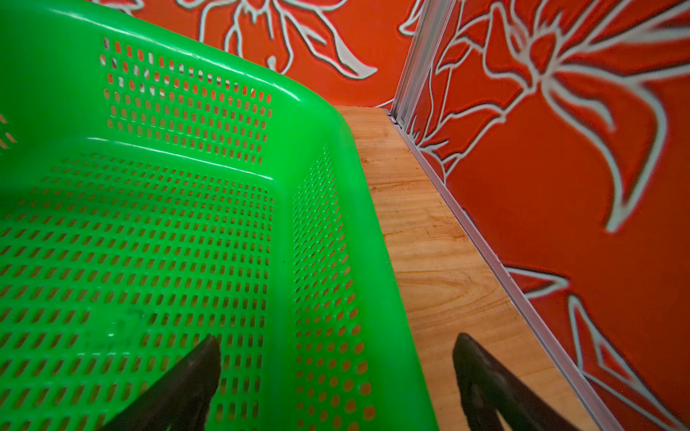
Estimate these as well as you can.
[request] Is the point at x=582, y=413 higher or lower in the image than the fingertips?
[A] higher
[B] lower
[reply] B
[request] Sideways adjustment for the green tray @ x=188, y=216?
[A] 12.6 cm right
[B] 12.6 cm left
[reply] B
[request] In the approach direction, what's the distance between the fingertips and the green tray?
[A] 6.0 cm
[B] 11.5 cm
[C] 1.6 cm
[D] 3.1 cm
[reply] B
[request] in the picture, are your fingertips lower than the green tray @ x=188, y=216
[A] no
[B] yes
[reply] B
